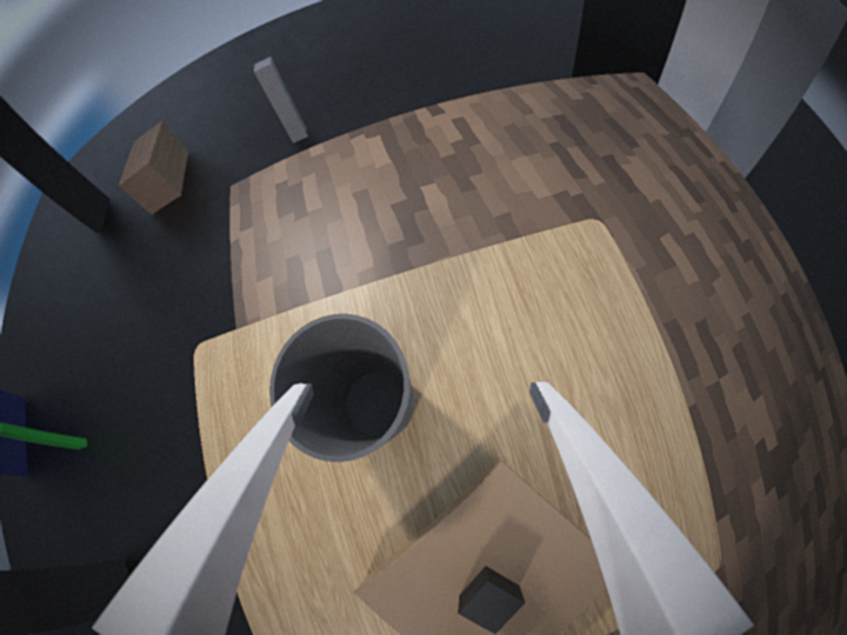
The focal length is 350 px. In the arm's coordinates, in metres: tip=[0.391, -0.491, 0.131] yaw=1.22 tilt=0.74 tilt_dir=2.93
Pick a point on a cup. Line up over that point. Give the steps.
Cup: at (345, 386)
Where the gripper would land, going straight down: (448, 418)
Error right in the picture ≈ -0.078 m
Error up in the picture ≈ 0.024 m
Picture right, in the arm's axes = (cos(yaw), sin(yaw)) = (cos(1.22), sin(1.22)) = (0.344, 0.939)
Picture up, in the arm's axes = (-sin(yaw), cos(yaw)) = (-0.939, 0.344)
Move = error right * picture right + error up * picture up = -0.078 * (0.344, 0.939) + 0.024 * (-0.939, 0.344) = (-0.049, -0.065) m
Goal = tip + move = (0.391, -0.491) + (-0.049, -0.065) = (0.342, -0.556) m
Length of the move = sqrt((-0.049)^2 + (-0.065)^2) = 0.081 m
Lined up already (within 0.02 m)? 0.081 >= 0.02, so no
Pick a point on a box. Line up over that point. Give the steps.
Box: at (498, 542)
Where the gripper would land, going straight down: (448, 418)
Error right in the picture ≈ 0.033 m
Error up in the picture ≈ -0.088 m
Picture right, in the arm's axes = (cos(yaw), sin(yaw)) = (cos(1.22), sin(1.22)) = (0.344, 0.939)
Picture up, in the arm's axes = (-sin(yaw), cos(yaw)) = (-0.939, 0.344)
Move = error right * picture right + error up * picture up = 0.033 * (0.344, 0.939) + (-0.088) * (-0.939, 0.344) = (0.094, 0.001) m
Goal = tip + move = (0.391, -0.491) + (0.094, 0.001) = (0.485, -0.490) m
Length of the move = sqrt(0.094^2 + 0.001^2) = 0.094 m
Lined up already (within 0.02 m)? 0.094 >= 0.02, so no
